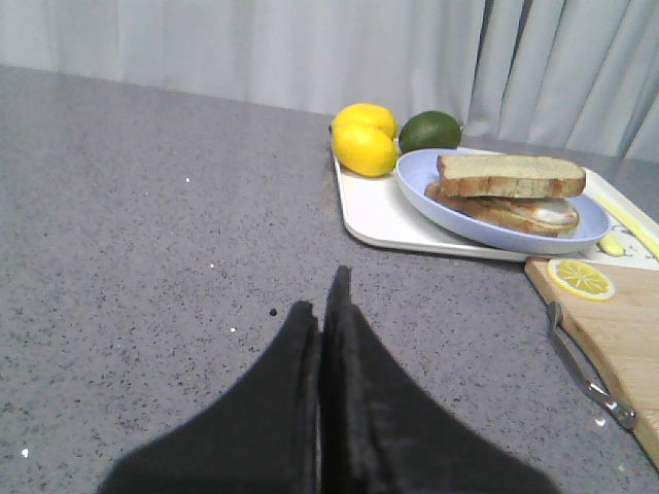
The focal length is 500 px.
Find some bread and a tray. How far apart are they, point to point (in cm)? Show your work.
Bread: at (501, 175), depth: about 48.9 cm
Tray: at (381, 218), depth: about 51.6 cm
Gap in the image plane: about 12.1 cm
Depth gap = 51.6 - 48.9 = 2.7 cm
Straight-line distance = sqrt(gap in the image plane^2 + depth gap^2) = sqrt(12.1^2 + 2.7^2) = 12.4 cm
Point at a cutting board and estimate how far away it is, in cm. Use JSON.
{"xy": [616, 329], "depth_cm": 39.7}
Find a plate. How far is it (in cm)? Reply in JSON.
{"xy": [417, 165], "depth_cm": 60.2}
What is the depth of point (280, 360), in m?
0.092
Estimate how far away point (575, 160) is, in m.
0.800
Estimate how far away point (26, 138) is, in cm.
54.1
